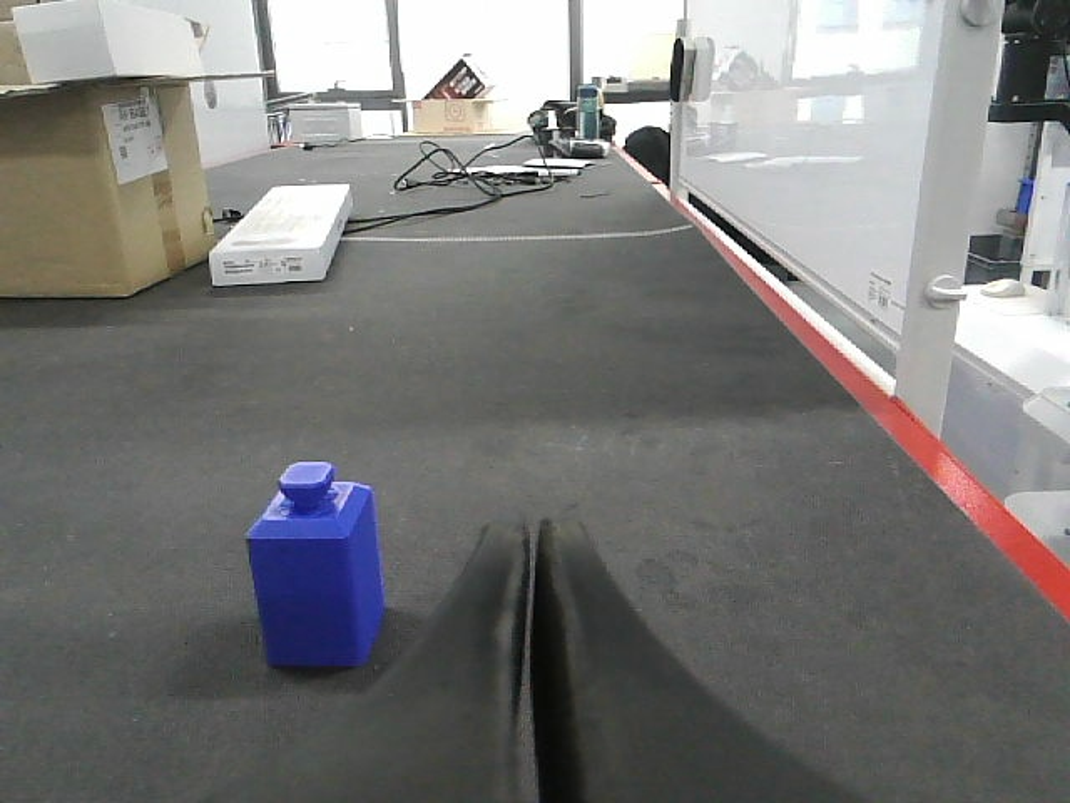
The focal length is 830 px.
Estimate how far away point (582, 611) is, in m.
0.094
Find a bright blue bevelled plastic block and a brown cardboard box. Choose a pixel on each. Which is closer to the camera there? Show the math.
Bright blue bevelled plastic block: pixel (313, 542), depth: about 35.2 cm
Brown cardboard box: pixel (84, 233), depth: about 96.6 cm
Comparison: 35.2 < 96.6
Closer to the camera: bright blue bevelled plastic block
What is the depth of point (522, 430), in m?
0.615
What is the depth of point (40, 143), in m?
0.920
